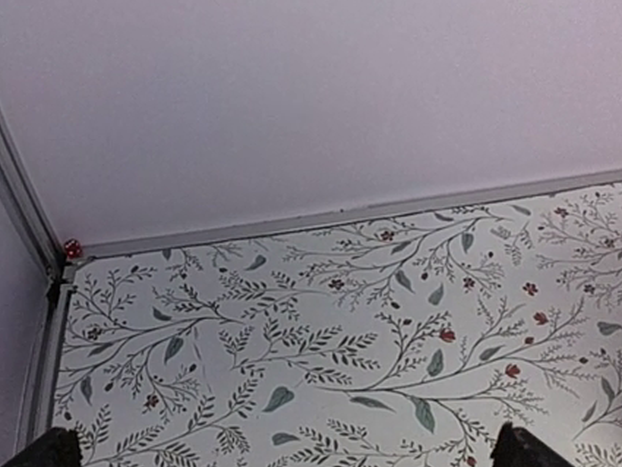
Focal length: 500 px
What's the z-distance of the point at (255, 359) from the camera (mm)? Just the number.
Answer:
462
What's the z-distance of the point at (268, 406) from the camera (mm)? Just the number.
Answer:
426
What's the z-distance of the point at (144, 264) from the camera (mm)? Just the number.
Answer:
548
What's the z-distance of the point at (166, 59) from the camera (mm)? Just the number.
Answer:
450
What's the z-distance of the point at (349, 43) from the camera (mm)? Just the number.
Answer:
472
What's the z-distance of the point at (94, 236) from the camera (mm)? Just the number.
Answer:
584
